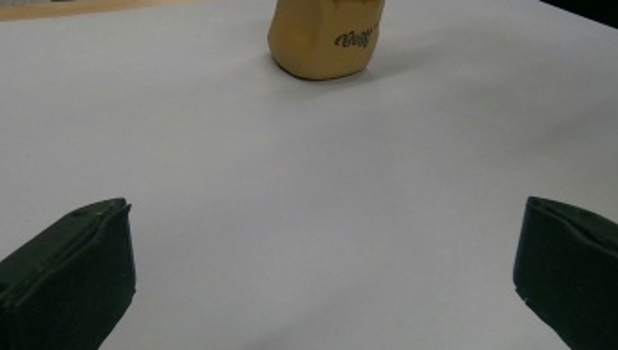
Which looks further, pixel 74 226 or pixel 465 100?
pixel 465 100

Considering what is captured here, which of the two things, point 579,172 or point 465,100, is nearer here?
point 579,172

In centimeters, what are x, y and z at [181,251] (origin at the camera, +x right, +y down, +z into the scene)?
(-5.5, 3.3, 16.4)

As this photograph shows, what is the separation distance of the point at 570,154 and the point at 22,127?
344mm

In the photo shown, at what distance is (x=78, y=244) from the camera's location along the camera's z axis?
6.7cm

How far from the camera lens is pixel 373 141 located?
0.25 m

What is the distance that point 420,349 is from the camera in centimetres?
15.0

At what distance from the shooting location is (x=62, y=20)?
31.8 cm

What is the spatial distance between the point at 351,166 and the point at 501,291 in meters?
0.10

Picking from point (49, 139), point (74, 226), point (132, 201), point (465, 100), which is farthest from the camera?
point (465, 100)

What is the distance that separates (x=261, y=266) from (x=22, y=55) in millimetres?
245

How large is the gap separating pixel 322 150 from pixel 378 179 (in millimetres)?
38

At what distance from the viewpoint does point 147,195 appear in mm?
185

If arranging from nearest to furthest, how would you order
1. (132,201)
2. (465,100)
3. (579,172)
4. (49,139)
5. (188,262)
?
(188,262) → (132,201) → (49,139) → (579,172) → (465,100)

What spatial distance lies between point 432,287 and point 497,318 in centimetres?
2.8

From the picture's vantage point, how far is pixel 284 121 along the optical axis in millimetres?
253

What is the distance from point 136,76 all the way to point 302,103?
118mm

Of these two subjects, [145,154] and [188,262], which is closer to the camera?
[188,262]

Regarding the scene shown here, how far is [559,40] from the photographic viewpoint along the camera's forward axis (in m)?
0.46

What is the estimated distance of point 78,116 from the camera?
0.734 feet

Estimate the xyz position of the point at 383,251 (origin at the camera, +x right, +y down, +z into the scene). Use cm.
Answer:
(3.4, 3.6, 18.4)

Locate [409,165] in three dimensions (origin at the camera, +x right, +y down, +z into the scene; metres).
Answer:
(0.059, -0.006, 0.238)

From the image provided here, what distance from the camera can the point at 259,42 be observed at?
33.9 centimetres
